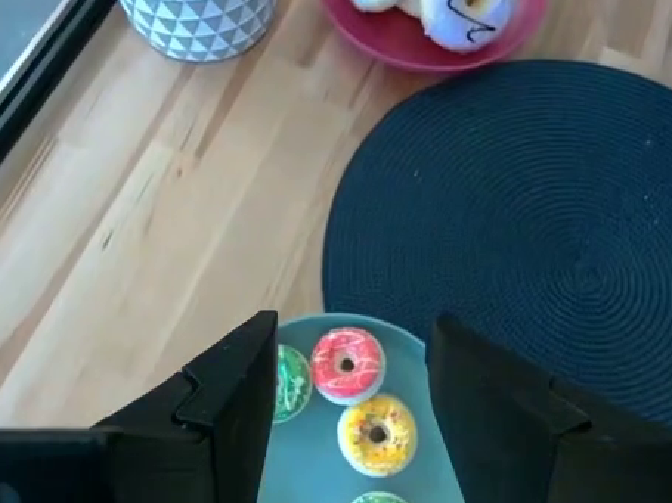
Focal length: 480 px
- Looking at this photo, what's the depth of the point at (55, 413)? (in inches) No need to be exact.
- 13 in
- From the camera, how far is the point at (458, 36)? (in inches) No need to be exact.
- 16 in
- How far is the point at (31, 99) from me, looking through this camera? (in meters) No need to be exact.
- 0.38 m
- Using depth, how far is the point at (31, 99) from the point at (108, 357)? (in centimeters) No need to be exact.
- 23 cm
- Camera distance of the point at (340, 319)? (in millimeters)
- 333 mm
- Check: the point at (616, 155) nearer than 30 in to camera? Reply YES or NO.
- YES
